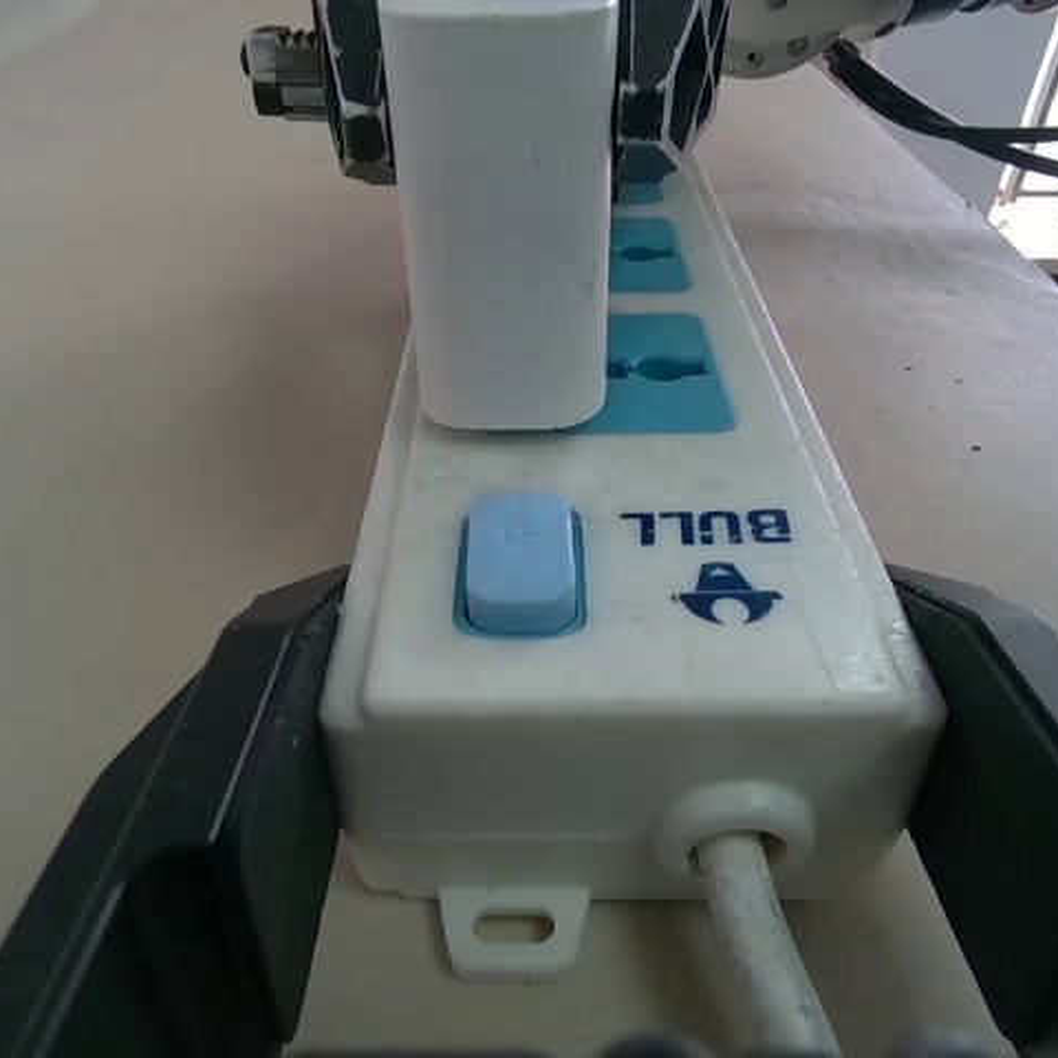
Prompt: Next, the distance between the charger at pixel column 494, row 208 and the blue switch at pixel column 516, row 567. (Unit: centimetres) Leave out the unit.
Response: 3.6

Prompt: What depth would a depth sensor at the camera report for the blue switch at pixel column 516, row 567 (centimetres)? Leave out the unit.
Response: 8.4

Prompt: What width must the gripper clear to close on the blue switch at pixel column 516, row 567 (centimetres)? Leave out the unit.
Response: 1.2

